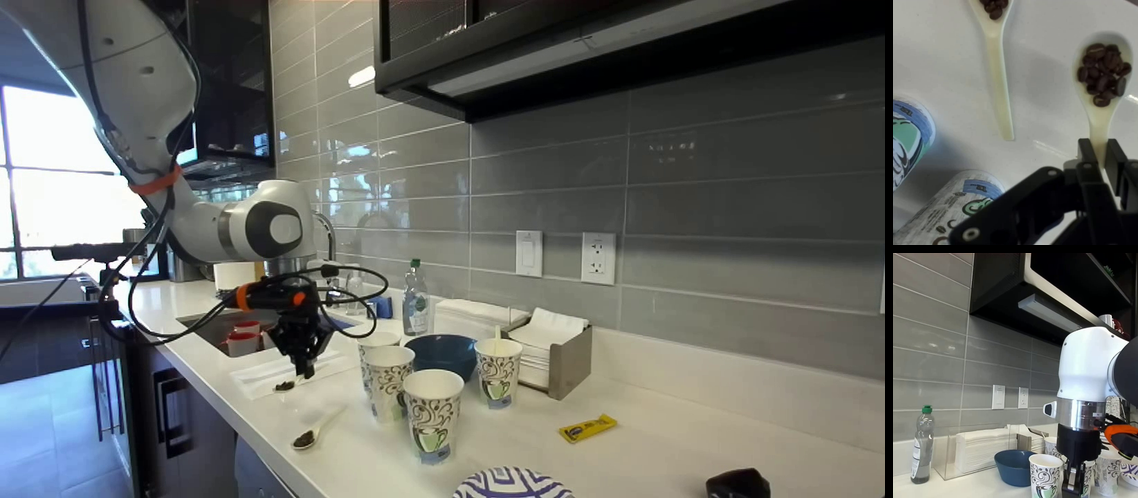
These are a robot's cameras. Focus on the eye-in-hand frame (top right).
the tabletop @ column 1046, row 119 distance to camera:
22.3 centimetres
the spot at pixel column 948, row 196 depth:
21.1 centimetres
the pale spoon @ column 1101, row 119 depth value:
16.5 centimetres
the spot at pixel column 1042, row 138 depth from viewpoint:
23.1 centimetres
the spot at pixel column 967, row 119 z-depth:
23.8 centimetres
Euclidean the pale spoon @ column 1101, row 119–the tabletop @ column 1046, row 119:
6.6 centimetres
